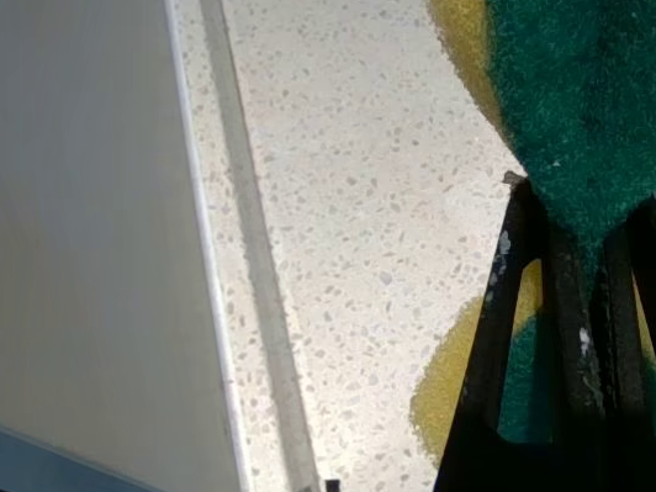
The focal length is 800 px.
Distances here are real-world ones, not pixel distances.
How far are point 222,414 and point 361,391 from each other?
0.192 ft

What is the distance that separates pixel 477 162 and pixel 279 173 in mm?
92

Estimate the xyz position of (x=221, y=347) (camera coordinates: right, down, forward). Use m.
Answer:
(-0.037, 0.037, 0.313)

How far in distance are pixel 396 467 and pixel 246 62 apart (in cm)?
22.0

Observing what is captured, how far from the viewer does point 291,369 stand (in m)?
0.33

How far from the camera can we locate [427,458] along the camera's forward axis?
1.001ft

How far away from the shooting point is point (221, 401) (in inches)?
11.70

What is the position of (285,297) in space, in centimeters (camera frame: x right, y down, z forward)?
(-1.6, 2.2, 35.4)

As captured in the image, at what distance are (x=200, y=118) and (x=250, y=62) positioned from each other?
0.248 feet

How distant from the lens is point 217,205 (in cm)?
33.9

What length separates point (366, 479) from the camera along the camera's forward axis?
312 mm

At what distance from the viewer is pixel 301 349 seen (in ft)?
1.12

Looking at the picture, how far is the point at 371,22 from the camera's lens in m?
0.42

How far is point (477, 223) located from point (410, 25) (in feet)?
0.40

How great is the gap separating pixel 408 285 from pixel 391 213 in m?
0.04

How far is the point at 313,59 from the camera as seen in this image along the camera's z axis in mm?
413

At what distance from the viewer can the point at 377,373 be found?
12.95 inches

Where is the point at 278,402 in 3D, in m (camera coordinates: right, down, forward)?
(-0.017, 0.057, 0.307)
